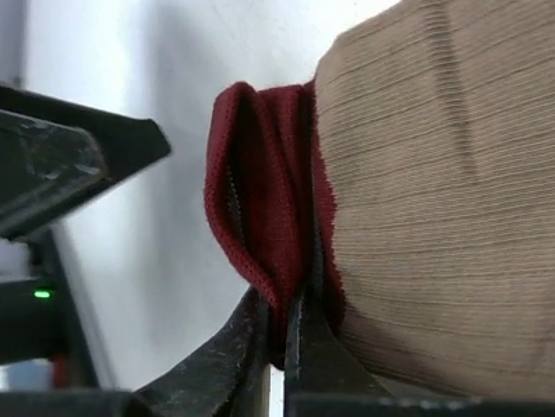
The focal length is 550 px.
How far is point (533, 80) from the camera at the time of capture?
89 millimetres

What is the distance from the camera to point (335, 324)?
0.13m

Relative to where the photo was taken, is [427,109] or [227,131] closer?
[427,109]

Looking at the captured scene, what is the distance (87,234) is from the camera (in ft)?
1.16

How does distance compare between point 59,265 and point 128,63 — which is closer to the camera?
point 128,63

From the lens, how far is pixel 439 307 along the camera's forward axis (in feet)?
0.35

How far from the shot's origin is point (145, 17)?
0.820 feet

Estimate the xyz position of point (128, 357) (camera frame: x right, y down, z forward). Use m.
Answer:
(-0.080, 0.081, 0.297)

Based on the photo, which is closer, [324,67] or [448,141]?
[448,141]

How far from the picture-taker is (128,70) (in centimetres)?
27.2

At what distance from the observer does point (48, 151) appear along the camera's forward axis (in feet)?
0.47

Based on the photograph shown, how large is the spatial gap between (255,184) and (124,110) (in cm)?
16.2

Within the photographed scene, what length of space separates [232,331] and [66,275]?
0.33 metres

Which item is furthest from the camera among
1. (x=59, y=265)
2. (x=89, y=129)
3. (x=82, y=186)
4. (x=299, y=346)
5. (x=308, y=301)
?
(x=59, y=265)

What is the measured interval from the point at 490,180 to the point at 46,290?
382 mm

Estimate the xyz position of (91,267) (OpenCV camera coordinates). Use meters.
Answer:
(-0.118, 0.037, 0.351)

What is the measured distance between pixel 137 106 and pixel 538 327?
0.22 m

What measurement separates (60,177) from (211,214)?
0.135ft

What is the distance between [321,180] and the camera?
0.13 meters

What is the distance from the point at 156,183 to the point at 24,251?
27.9 centimetres

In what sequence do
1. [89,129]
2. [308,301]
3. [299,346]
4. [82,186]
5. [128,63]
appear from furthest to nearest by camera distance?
[128,63] → [89,129] → [82,186] → [308,301] → [299,346]

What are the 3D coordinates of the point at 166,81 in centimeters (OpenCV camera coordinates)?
(-4.6, -5.3, 23.4)

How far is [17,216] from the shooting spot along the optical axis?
149mm
